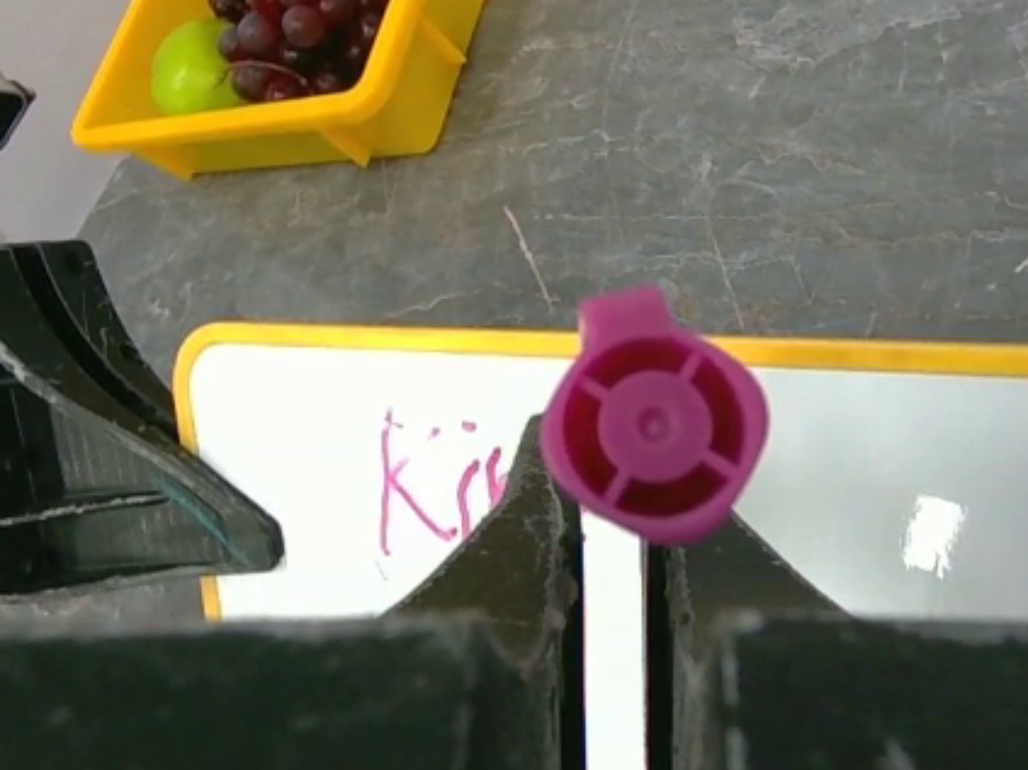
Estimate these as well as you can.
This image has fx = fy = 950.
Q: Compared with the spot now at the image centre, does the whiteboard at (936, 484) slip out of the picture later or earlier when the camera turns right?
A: later
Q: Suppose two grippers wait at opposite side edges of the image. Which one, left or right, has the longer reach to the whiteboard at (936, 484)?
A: left
